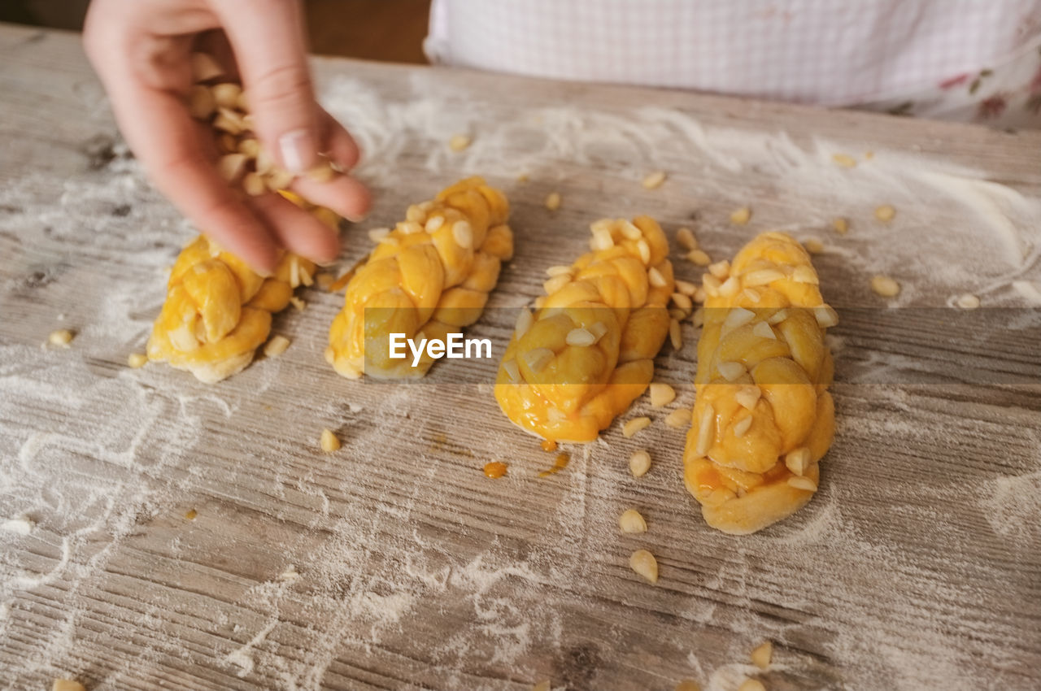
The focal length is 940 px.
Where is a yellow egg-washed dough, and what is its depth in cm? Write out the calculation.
Pixel: (760, 390)
Edges: (746, 532), (777, 234)
Span in the image = √((777 − 746)² + (532 − 234)²) = 300 px
Actual span ≈ 11.0 cm
Distance = focal length × actual span / span in the image = 940 × 11.0 / 300 = 34.5 cm
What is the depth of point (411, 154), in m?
0.49
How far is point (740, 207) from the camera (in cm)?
44.6
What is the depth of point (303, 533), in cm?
35.3
